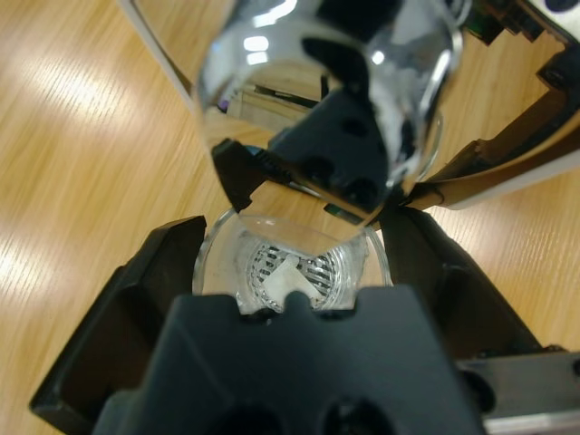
Need the camera-distance difference: pixel (99, 14) minus pixel (113, 369). Give it in centimeters. Round it.
=> 16 centimetres
pixel (188, 123) vs pixel (401, 382), which is further away
=> pixel (188, 123)
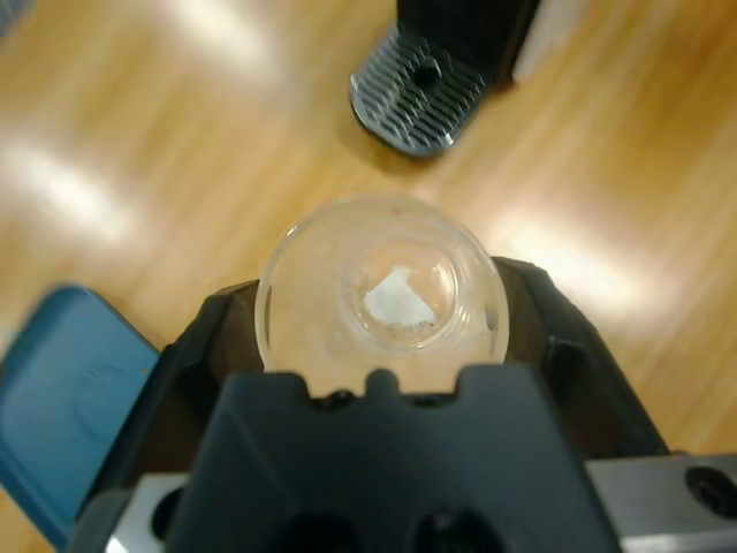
pixel (703, 93) vs pixel (4, 236), which is further away
=> pixel (4, 236)
